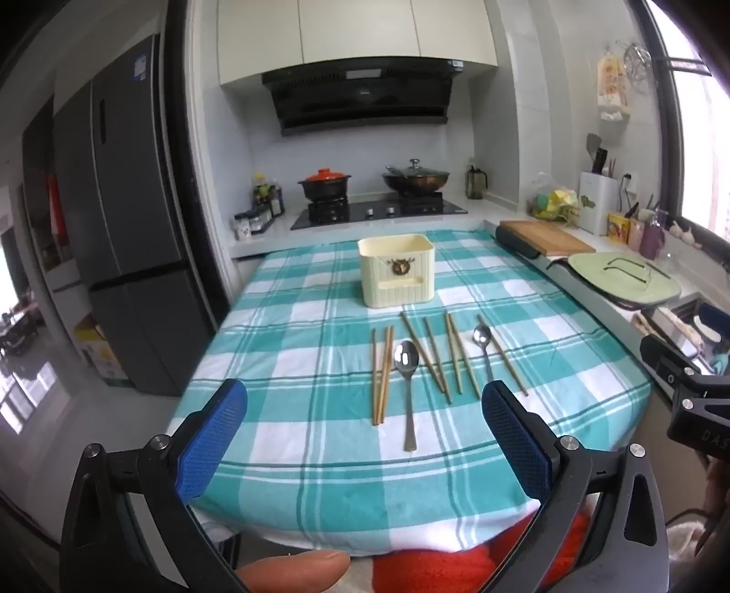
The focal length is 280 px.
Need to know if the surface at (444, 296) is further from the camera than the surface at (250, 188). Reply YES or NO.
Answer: NO.
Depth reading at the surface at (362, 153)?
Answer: Around 138.2 centimeters.
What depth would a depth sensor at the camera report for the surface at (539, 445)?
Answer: Around 6.3 centimeters.
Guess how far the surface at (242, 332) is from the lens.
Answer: Around 58.7 centimeters.
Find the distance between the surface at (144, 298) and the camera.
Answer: Around 102.4 centimeters.
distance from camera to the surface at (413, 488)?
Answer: Around 26.7 centimeters.
